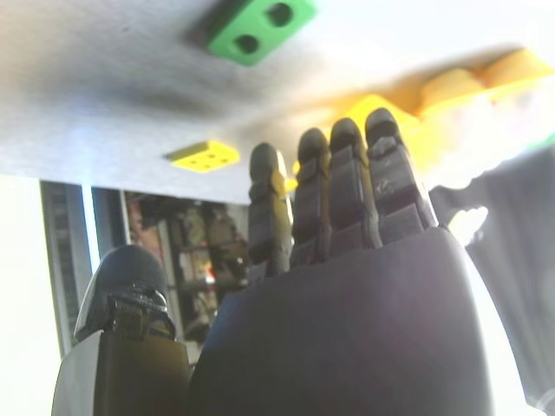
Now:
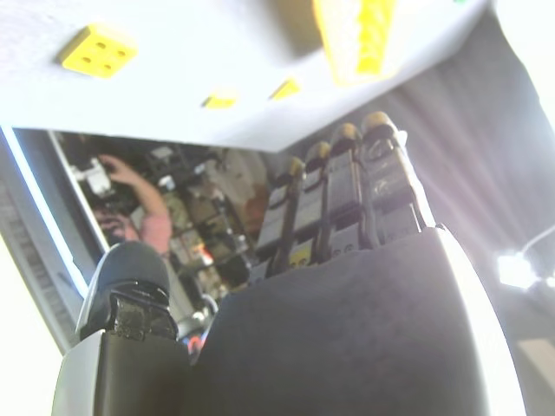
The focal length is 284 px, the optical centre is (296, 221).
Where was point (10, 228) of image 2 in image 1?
[58, 250]
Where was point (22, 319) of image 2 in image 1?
[45, 342]
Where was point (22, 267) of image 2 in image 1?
[57, 290]
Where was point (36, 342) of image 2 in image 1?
[51, 367]
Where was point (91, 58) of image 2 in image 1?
[197, 161]
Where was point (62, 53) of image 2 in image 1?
[176, 154]
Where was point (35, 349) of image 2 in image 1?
[48, 374]
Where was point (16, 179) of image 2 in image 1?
[75, 204]
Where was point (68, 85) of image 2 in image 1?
[166, 169]
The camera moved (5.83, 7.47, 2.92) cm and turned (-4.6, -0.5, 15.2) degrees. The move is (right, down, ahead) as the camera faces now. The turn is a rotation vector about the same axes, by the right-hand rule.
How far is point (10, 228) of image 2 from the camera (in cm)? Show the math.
In image 1: (58, 250)
Lens distortion: too large to triangulate
Estimated depth ≈ 32.2 cm
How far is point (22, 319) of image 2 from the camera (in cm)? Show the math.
In image 1: (45, 342)
Lens distortion: too large to triangulate
Estimated depth ≈ 30.3 cm
